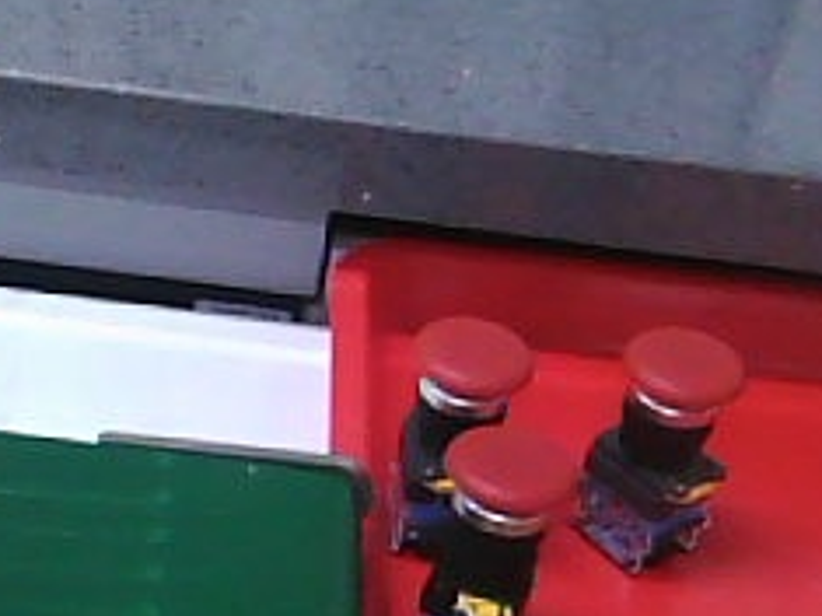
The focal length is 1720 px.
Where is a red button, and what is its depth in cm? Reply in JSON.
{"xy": [473, 358], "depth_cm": 53.3}
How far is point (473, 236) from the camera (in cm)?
65.5
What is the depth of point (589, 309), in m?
0.66
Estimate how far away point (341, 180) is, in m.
0.63
